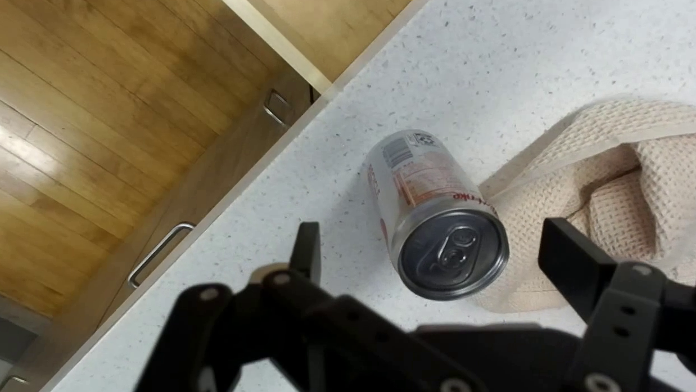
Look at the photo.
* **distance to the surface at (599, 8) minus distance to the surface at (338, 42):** -13.6 centimetres
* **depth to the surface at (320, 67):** 32.9 centimetres
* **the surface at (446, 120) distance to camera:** 26.2 centimetres
